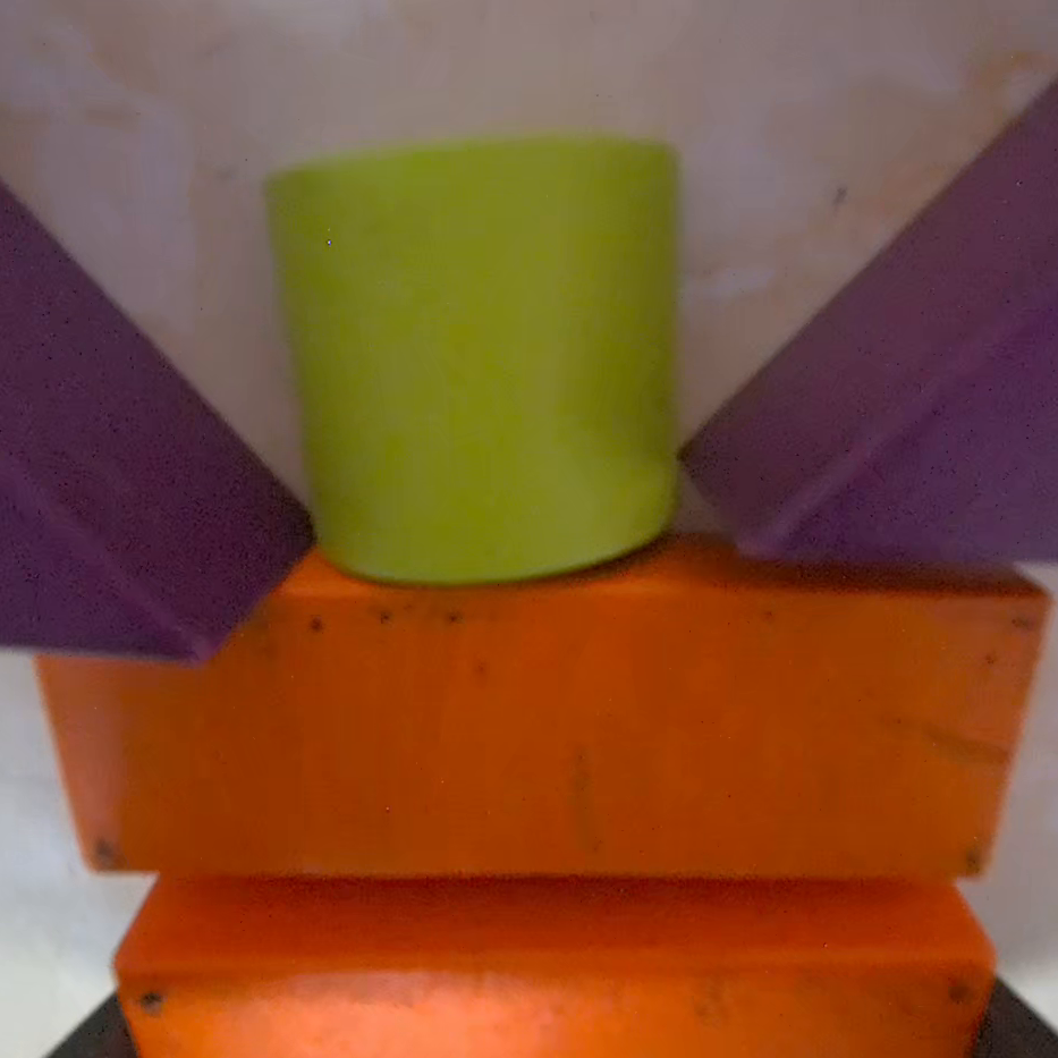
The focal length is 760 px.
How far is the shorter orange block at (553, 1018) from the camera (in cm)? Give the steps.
Real size ≈ 8.8 cm
Opposite edges: (124, 1015), (979, 1021)
Apparent size = √((979 − 124)² + (1021 − 1015)²) = 855 px
Depth = focal length × real size / apparent size = 760 × 8.8 / 855 = 7.8 cm
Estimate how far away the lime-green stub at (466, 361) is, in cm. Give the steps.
Real size ≈ 3.2 cm
Opposite edges: (294, 371), (677, 350)
Apparent size = √((677 − 294)² + (371 − 350)²) = 384 px
Depth = focal length × real size / apparent size = 760 × 3.2 / 384 = 6.3 cm
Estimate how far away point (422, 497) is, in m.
0.062
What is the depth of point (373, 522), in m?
0.063
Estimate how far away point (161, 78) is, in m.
0.066
